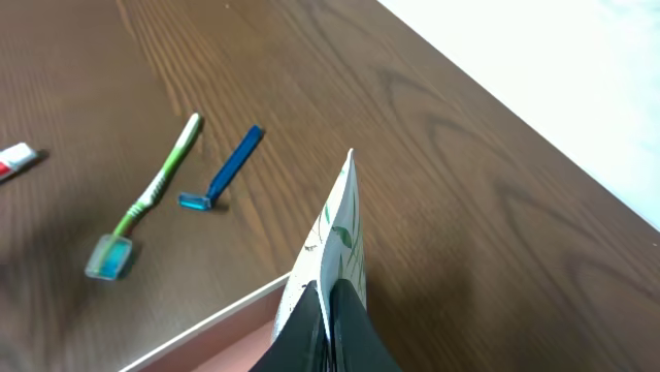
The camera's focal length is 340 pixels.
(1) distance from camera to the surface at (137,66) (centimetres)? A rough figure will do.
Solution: 41 cm.
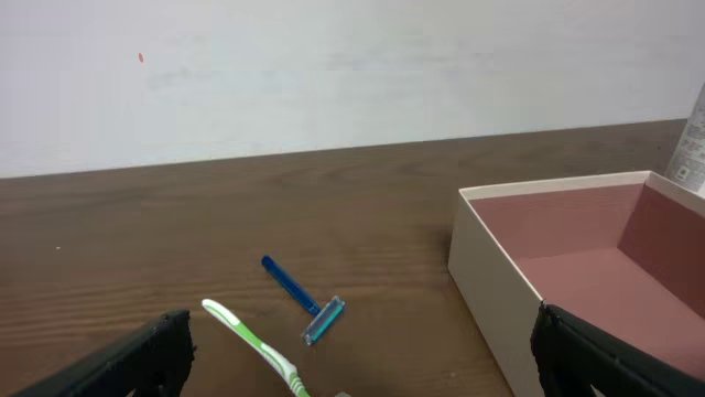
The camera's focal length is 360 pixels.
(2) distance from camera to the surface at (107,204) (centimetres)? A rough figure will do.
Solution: 48 cm.
